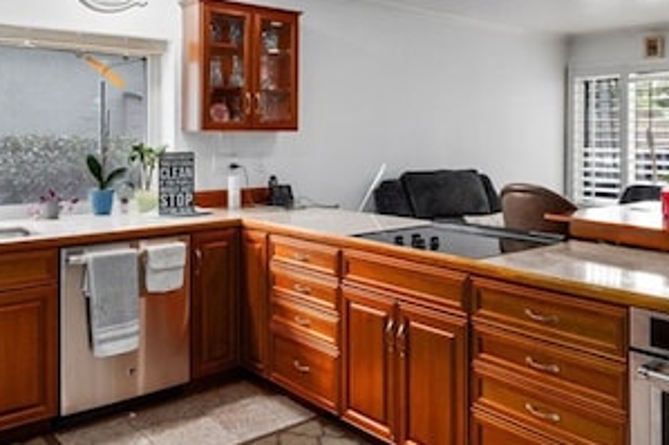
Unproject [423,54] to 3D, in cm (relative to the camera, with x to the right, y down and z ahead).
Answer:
(76, -141, 540)

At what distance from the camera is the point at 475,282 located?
2352mm

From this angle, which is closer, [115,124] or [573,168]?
[115,124]

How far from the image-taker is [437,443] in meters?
2.57

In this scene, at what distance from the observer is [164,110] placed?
4.15m

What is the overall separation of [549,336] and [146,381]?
6.97ft

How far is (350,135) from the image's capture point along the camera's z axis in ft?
16.3

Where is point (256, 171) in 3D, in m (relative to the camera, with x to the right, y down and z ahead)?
(-0.50, -0.36, 4.48)

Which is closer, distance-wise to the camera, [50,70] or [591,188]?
[50,70]

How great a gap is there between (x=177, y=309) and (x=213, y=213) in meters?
0.64

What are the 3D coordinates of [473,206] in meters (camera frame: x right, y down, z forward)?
(1.19, -0.15, 5.55)

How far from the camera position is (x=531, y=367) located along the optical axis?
2.18m

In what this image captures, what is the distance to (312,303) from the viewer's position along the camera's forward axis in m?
3.20

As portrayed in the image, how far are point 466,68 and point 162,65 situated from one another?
9.15 feet

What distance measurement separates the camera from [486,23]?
5833 mm

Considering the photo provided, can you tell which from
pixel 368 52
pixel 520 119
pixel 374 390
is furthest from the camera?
pixel 520 119

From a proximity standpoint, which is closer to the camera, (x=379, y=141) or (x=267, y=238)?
(x=267, y=238)

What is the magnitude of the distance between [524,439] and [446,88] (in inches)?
153

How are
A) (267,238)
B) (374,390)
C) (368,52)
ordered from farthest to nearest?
1. (368,52)
2. (267,238)
3. (374,390)

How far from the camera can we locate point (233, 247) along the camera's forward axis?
12.2ft

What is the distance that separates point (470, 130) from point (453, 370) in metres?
3.78

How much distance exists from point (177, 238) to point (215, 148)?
962 mm

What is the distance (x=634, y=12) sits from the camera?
17.3 feet
